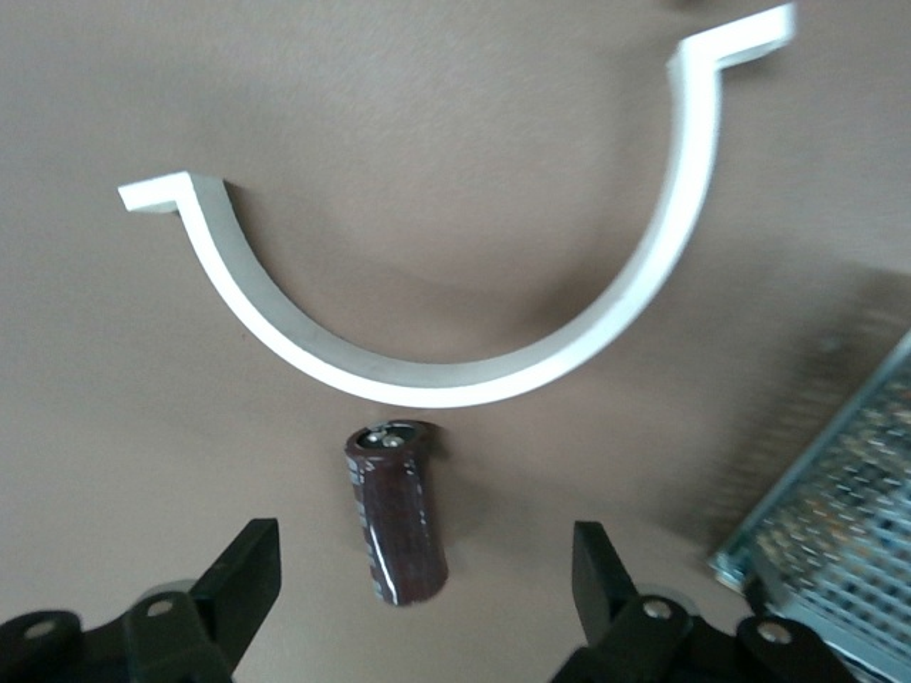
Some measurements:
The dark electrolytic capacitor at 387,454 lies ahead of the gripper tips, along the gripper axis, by 3 cm.
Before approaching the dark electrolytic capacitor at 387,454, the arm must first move 1 cm left and 2 cm up.
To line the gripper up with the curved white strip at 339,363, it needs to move 3 cm left.
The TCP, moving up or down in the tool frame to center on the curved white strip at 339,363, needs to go 5 cm up.
